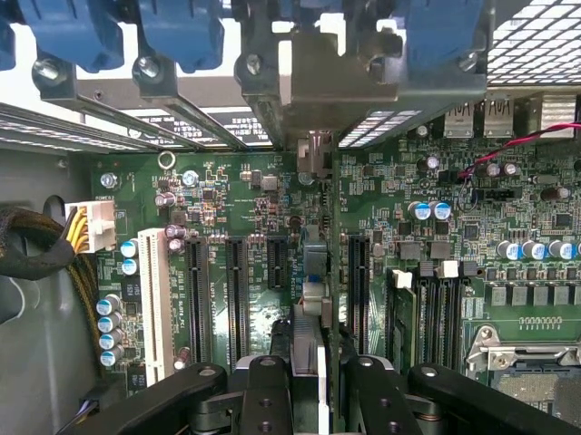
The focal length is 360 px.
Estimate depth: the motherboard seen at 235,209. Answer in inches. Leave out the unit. 7.1
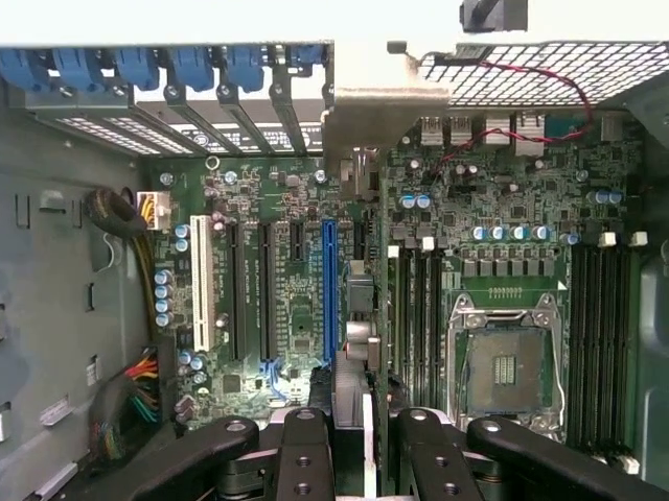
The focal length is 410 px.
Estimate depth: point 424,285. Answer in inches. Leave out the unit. 10.6
